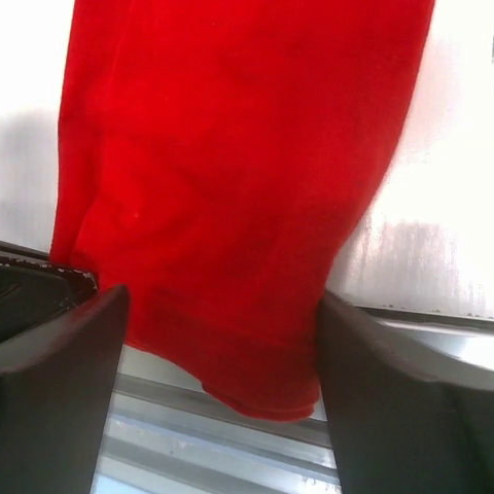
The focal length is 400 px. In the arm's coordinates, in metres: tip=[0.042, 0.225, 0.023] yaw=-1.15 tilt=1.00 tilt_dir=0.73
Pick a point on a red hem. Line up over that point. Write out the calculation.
Red hem: pixel (261, 404)
Going straight down, the gripper lands at: (228, 288)
Offset right in the picture: about 0.015 m
Offset up in the picture: about -0.044 m
Picture right, in the arm's axes = (cos(yaw), sin(yaw)) = (cos(-1.15), sin(-1.15)) = (0.408, -0.913)
Picture up, in the arm's axes = (-sin(yaw), cos(yaw)) = (0.913, 0.408)
Move = offset right * picture right + offset up * picture up = 0.015 * (0.408, -0.913) + (-0.044) * (0.913, 0.408) = (-0.034, -0.032) m
Target = tip + move = (0.042, 0.225) + (-0.034, -0.032) = (0.008, 0.193) m
Length of the move = sqrt((-0.034)^2 + (-0.032)^2) = 0.047 m
Lined up before the move (within 0.02 m)? 0.047 >= 0.02, so no
